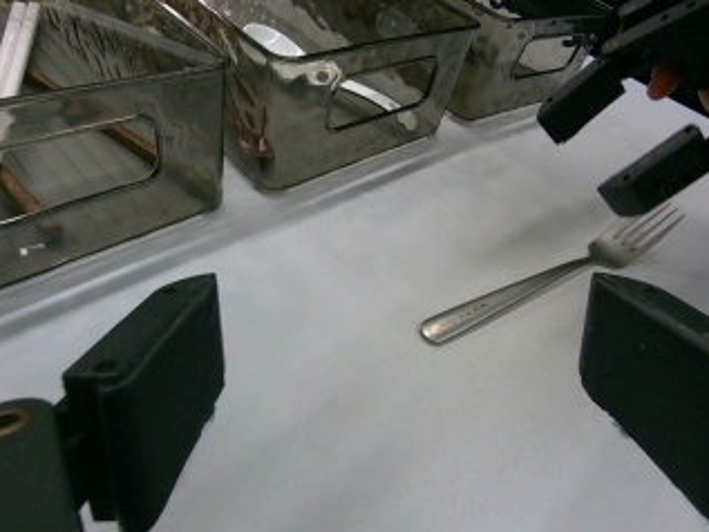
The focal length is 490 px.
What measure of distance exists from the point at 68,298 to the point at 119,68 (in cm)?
15.5

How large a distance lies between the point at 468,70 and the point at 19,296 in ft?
0.972

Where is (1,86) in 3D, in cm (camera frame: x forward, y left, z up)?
(25.9, 18.7, 9.6)

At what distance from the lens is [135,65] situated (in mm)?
266

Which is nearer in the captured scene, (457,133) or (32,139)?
(32,139)

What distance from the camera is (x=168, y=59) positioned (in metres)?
0.232

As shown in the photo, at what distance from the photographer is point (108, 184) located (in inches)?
9.45

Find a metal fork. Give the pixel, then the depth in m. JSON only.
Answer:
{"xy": [549, 273], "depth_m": 0.263}

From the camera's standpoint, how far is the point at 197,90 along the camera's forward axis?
19.0cm

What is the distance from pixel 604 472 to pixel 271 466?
131 millimetres

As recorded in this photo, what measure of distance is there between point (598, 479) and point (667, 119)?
1.334 ft

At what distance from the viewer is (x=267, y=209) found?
25.4 cm

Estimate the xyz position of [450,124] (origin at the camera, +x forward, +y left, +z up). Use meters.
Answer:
(0.358, -0.071, 0.105)

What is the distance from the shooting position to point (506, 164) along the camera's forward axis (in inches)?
13.26

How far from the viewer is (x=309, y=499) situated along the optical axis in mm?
161

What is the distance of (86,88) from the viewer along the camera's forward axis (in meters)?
0.160

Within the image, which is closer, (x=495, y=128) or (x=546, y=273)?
(x=546, y=273)

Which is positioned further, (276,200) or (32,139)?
(276,200)
